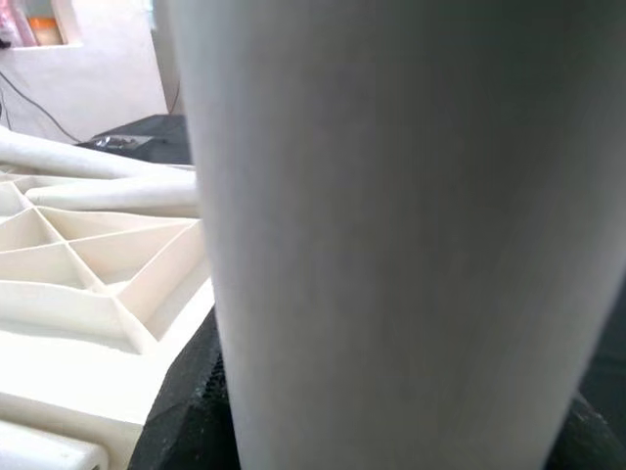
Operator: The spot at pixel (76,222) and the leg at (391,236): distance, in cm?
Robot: 30.2 cm.
